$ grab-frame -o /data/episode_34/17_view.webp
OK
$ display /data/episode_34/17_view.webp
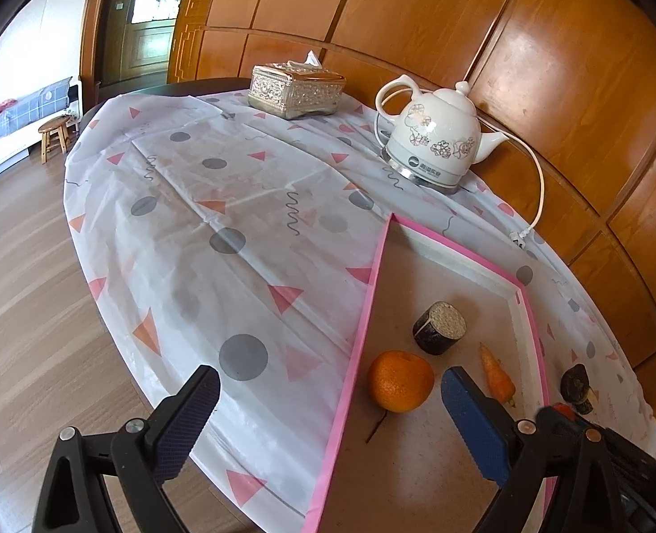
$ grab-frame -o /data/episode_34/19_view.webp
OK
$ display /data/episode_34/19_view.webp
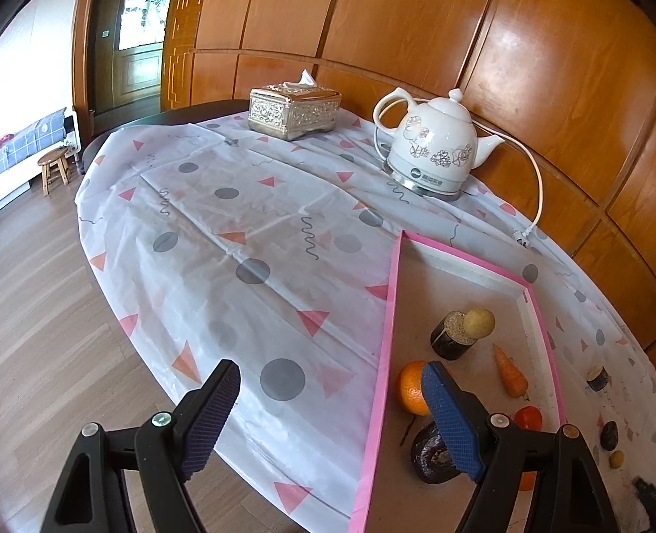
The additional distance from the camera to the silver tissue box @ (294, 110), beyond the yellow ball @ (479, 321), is 26.3 centimetres.
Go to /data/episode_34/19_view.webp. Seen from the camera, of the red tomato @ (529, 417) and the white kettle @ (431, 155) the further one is the white kettle.
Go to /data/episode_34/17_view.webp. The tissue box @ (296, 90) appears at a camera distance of 42.6 centimetres.
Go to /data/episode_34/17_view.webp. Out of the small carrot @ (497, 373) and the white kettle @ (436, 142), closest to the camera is the small carrot.
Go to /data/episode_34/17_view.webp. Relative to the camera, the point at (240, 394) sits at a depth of 14.4 centimetres.
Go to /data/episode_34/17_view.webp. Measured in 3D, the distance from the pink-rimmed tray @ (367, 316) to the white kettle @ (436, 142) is 33.3 centimetres.
